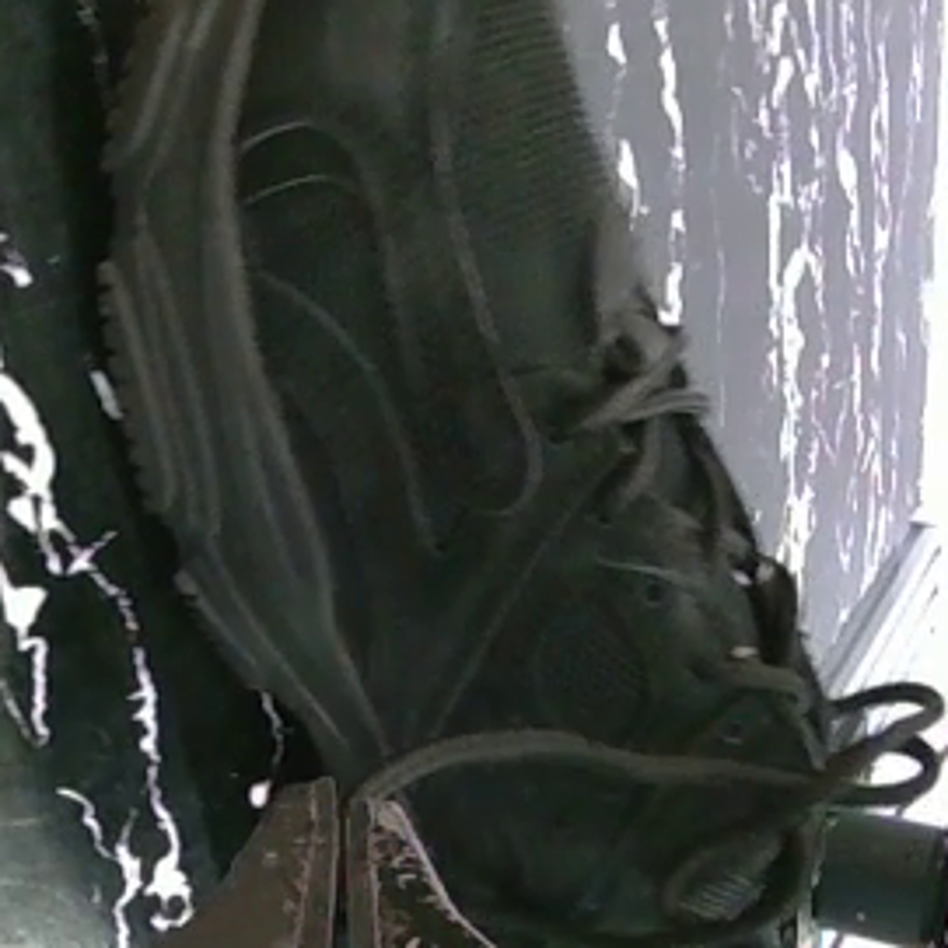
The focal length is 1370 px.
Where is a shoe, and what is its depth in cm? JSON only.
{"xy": [428, 463], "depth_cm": 22.0}
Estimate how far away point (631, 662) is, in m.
0.23
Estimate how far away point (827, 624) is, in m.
0.68
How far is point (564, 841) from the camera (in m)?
0.24
